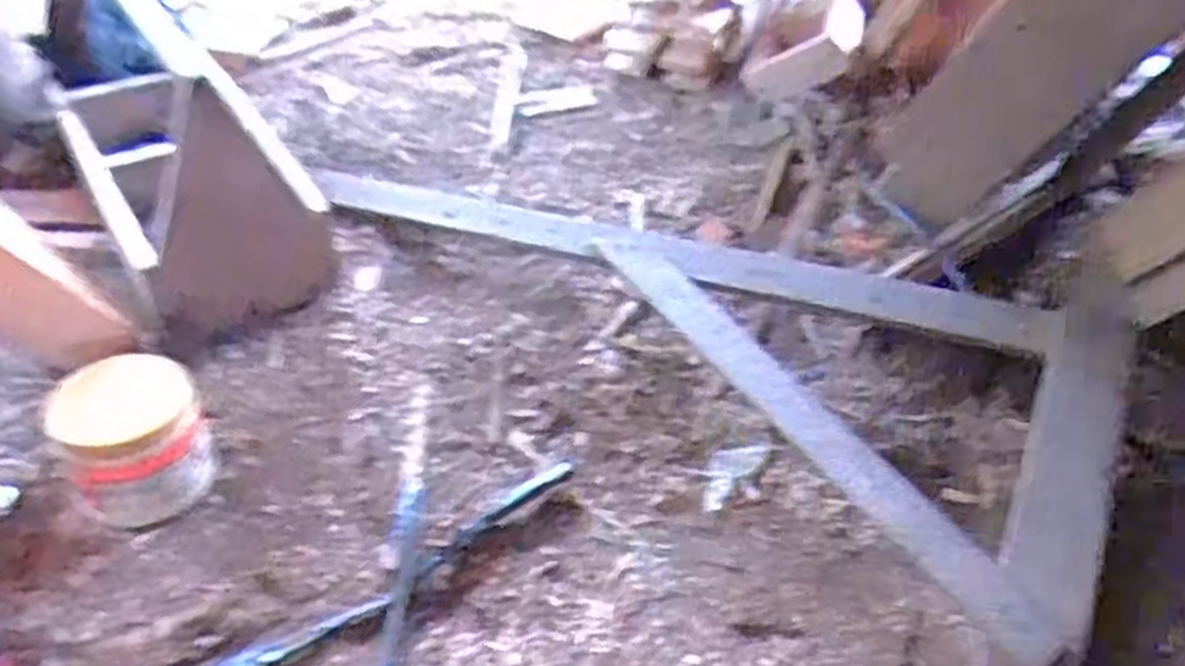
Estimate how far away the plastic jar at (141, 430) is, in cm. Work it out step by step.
Endpoints: (100, 360), (165, 521)
Actual size ~ 13.1 cm
Size in pixels = sqrt((165 - 100)**2 + (521 - 360)**2) = 174 px
Focal length ~ 970 px
Distance = focal length * actual size / size in pixels = 970 * 13.1 / 174 = 73.0 cm
